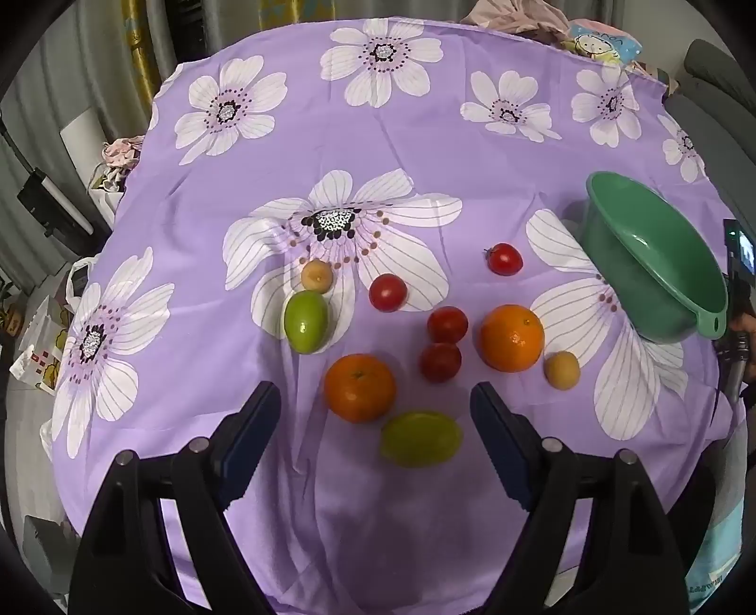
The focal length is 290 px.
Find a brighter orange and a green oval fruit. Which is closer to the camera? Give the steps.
Brighter orange: at (510, 338), depth ~ 16.9 cm
Green oval fruit: at (305, 317), depth ~ 19.1 cm
Compare the depths: 16.9 < 19.1
Answer: brighter orange
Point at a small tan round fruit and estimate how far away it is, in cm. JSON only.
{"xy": [560, 368], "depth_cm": 17.0}
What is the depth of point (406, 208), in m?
0.251
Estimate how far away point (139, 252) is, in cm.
27.0
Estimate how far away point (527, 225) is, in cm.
24.8
